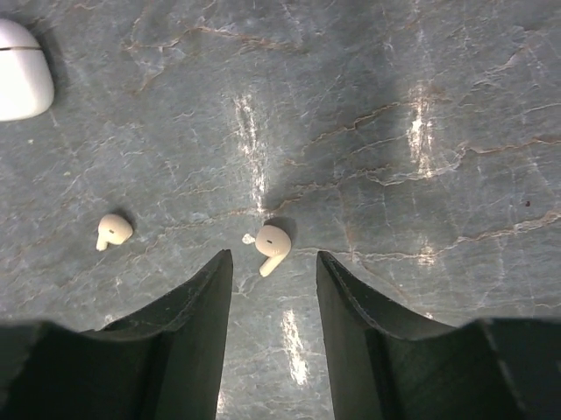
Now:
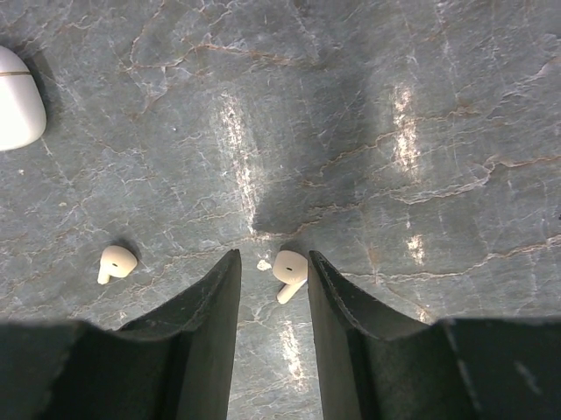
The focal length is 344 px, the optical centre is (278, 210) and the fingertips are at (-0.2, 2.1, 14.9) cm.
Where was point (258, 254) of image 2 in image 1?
[243, 228]
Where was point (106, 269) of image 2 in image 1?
[104, 236]
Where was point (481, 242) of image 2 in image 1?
[452, 225]
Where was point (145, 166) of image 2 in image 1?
[142, 140]
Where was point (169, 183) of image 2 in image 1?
[163, 157]
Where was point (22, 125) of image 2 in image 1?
[30, 97]
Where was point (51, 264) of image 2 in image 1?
[55, 230]
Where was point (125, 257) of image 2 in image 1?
[122, 225]
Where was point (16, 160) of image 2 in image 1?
[26, 130]
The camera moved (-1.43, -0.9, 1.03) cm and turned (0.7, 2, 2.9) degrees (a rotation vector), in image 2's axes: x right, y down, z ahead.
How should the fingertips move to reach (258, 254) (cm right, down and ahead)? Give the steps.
In image 1: (243, 228)
Lens distortion: small
Without the rotation = (243, 228) rotated by (-0.7, -2, -2.9) degrees = (232, 234)
Shift in x = 232 - 258 = -26 px
Pixels from centre = 232 - 278 = -46 px
Depth = (focal length · move right - pixels from centre · move ahead) / shift = (344 · (-1.43) - (-46) · 1.03) / (-26) = (-491.92 - (-47.38)) / (-26) = -444.54 / (-26) = 17.1 cm
Right of the camera = (x - centre x) · depth / focal length = (258 - 278) · 17.1 / 344 = -1.0 cm
Down from the camera = (y - centre y) · depth / focal length = (254 - 210) · 17.1 / 344 = 2.2 cm
Offset = (right, down, depth) - fingertips = (-1.0, 2.2, 17.1) - (-0.2, 2.1, 14.9) = (-0.8, 0.1, 2.2) cm
Would closing now pinch that exact spot? maybe
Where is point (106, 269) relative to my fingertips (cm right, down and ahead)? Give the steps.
In image 1: (104, 236)
Lens distortion: small
Without the rotation = (104, 236) rotated by (-0.7, -2, -2.9) degrees = (90, 250)
Shift in y = 250 - 269 = -19 px
Pixels from centre = 250 - 210 = 40 px
Depth = (focal length · move down - pixels from centre · move ahead) / shift = (344 · (-0.9) - 40 · 1.03) / (-19) = (-309.6 - 41.2) / (-19) = -350.8 / (-19) = 18.5 cm
Right of the camera ≈ -9.4 cm
Down from the camera ≈ 3.2 cm
Offset = (right, down, depth) - fingertips = (-9.4, 3.2, 18.5) - (-0.2, 2.1, 14.9) = (-9.2, 1.1, 3.6) cm
Would closing now pinch that exact spot? no
